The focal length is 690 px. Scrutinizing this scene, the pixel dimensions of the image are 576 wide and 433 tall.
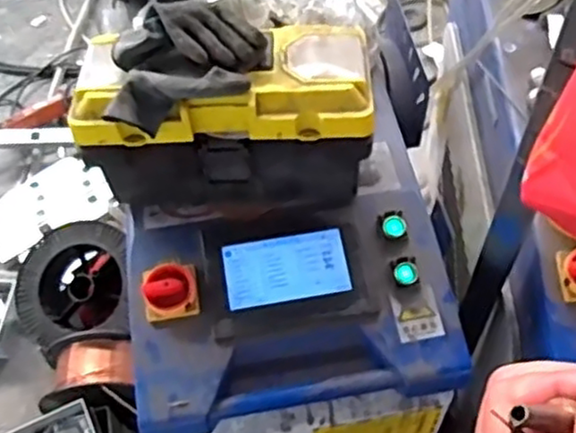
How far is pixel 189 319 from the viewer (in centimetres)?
86.4

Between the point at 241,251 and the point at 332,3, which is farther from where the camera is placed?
the point at 332,3

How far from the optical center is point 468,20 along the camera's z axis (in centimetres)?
128.1

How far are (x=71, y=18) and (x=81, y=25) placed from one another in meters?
0.072

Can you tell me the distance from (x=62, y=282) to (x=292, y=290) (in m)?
0.838

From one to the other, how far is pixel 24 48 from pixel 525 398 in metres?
2.165

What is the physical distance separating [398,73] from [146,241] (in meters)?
0.663

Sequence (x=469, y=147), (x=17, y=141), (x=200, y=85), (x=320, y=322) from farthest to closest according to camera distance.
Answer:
(x=17, y=141), (x=469, y=147), (x=320, y=322), (x=200, y=85)

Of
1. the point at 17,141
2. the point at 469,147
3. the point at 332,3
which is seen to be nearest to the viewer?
the point at 332,3

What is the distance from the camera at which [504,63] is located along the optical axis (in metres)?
1.061

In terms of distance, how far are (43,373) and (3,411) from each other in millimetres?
114

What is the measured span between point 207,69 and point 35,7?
1.701 metres

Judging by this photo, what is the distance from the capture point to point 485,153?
1130mm

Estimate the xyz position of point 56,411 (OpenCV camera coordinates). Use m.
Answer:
(-0.429, 0.361, 1.295)

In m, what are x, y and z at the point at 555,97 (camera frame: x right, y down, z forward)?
(0.255, -0.113, 0.657)

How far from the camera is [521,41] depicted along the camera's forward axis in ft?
3.609

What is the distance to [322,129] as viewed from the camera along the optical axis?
80.3 cm

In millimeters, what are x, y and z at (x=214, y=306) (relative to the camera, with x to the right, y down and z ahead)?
(-92, 112, 869)

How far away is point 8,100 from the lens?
2.020 m

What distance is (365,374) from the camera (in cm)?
85.2

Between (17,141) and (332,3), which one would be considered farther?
(17,141)

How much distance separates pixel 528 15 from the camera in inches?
42.82

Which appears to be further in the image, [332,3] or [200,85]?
[332,3]
